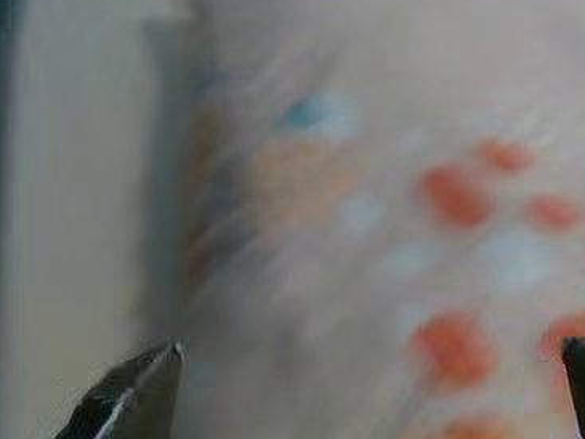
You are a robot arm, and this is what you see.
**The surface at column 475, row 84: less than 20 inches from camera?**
yes

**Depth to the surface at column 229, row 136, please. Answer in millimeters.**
343 millimeters

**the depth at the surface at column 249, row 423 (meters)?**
0.232 meters

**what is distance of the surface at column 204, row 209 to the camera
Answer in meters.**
0.339 meters

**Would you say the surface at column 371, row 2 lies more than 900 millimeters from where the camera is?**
no

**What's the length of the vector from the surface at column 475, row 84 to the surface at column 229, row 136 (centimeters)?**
12.7 centimeters

